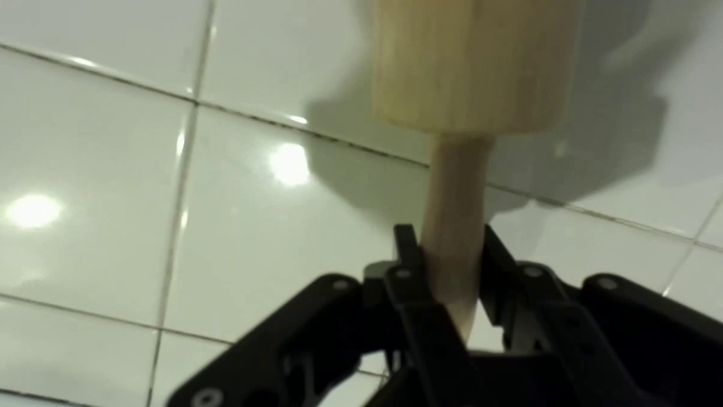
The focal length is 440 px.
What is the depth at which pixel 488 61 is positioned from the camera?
0.11 meters

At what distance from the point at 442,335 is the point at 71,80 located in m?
0.16

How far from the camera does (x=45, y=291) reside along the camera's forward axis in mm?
199

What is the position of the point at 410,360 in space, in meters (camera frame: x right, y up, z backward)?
(0.010, -0.031, -0.087)

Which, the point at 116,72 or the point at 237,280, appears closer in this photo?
the point at 116,72

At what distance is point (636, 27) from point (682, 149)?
2.17 inches

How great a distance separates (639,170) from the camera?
0.18 meters

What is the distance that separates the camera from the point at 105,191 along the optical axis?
0.597 ft

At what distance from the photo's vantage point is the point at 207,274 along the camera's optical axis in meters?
0.20

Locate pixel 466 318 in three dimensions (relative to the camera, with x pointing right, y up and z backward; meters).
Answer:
(0.036, -0.039, -0.150)

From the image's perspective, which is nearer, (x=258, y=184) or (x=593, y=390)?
(x=593, y=390)

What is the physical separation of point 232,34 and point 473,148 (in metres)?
0.10

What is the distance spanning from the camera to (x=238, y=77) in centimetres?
16.6

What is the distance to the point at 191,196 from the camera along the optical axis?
0.18 metres

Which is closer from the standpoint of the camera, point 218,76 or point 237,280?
point 218,76

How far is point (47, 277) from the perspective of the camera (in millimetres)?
197

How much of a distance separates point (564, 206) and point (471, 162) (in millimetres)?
78

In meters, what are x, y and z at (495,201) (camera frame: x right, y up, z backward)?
(0.057, 0.001, -0.186)

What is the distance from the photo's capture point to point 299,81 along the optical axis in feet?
0.55

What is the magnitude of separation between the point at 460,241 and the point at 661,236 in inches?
4.52

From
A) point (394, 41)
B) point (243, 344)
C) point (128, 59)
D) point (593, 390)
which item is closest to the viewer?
point (593, 390)

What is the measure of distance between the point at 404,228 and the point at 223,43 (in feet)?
0.31

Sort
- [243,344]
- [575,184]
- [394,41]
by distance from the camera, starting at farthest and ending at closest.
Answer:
1. [575,184]
2. [394,41]
3. [243,344]
